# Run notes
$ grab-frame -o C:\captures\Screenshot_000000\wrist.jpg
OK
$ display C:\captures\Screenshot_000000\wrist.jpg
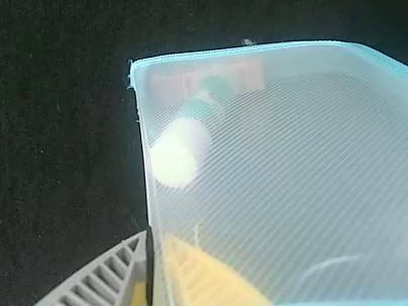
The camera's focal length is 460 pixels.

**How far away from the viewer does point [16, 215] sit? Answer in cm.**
about 25.0 cm

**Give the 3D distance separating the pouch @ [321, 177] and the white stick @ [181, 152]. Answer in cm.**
about 6.6 cm

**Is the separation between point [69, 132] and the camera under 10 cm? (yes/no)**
no

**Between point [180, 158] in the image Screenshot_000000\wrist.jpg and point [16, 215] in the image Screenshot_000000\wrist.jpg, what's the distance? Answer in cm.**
about 10.2 cm

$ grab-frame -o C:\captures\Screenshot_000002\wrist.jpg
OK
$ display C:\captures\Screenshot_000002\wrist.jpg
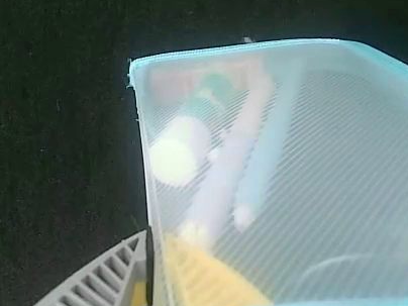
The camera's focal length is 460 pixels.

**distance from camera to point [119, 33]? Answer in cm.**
about 24.3 cm

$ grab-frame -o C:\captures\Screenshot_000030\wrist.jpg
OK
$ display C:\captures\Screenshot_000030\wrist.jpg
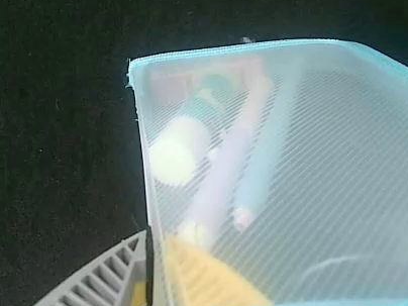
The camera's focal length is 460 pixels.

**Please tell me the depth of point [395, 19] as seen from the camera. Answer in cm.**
about 25.0 cm

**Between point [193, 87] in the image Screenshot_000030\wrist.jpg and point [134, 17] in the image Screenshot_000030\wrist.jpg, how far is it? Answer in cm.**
about 4.7 cm

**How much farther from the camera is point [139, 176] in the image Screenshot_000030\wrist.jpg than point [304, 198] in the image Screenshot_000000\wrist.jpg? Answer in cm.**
5.2 cm

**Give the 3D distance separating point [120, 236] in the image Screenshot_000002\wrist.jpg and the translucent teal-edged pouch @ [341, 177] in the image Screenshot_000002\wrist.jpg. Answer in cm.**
about 12.2 cm

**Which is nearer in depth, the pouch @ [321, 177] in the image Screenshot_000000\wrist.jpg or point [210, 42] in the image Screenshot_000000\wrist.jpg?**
the pouch @ [321, 177] in the image Screenshot_000000\wrist.jpg

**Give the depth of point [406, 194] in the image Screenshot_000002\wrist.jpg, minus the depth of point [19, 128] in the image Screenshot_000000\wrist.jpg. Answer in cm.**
-4.9 cm

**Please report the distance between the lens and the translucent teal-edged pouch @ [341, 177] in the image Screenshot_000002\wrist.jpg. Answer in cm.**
about 21.0 cm

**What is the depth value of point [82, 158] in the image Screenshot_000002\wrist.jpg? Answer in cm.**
about 24.9 cm

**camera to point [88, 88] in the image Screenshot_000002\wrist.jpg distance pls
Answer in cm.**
about 24.5 cm

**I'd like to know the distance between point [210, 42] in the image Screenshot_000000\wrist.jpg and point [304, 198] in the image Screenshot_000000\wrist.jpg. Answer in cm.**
about 10.0 cm

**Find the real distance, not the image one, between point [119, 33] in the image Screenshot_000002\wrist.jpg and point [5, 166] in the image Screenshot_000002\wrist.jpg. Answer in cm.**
about 9.4 cm

